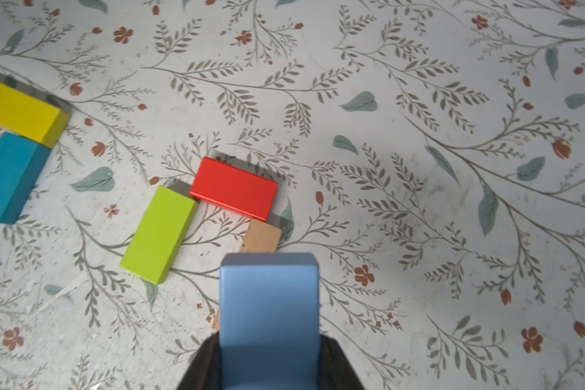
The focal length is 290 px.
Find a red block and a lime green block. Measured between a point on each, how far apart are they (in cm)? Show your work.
Red block: pixel (232, 189), depth ≈ 21.8 cm
Lime green block: pixel (147, 258), depth ≈ 20.5 cm
Offset in the image plane ≈ 7.3 cm
Depth offset = 21.8 - 20.5 = 1.3 cm
Straight-line distance = sqrt(offset in the image plane^2 + depth offset^2) = sqrt(7.3^2 + 1.3^2) = 7.4 cm
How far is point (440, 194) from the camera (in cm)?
23.8
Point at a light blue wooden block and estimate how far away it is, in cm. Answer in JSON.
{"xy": [11, 172], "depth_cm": 21.7}
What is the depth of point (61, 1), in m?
0.268
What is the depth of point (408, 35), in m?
0.271
